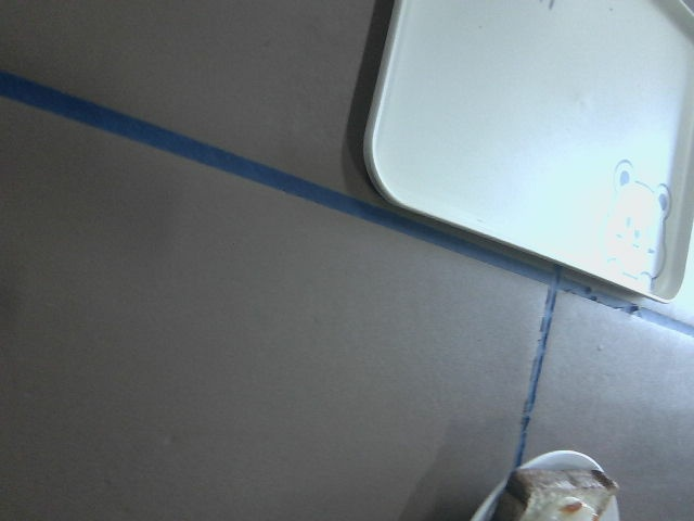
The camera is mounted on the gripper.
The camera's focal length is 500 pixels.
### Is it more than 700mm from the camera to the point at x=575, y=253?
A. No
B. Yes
A

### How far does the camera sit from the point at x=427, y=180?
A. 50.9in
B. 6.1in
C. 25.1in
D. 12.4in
D

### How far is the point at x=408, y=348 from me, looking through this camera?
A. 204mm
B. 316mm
B

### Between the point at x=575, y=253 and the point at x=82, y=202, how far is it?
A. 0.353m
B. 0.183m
A

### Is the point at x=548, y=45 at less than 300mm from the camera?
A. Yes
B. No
B

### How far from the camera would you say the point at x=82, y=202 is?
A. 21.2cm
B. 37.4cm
A

